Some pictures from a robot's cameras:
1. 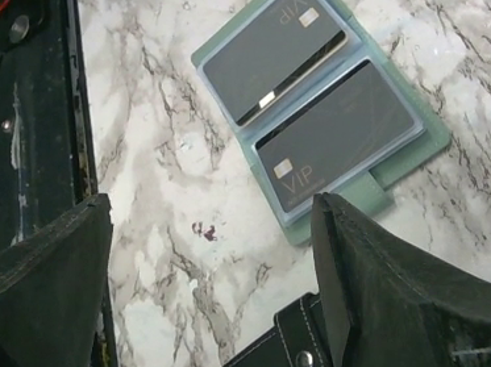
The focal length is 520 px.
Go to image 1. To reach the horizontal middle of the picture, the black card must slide left.
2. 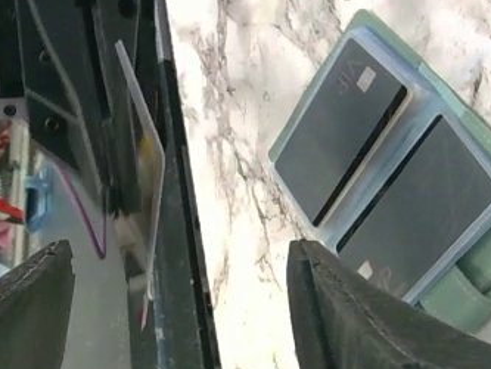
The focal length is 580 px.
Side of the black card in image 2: right.
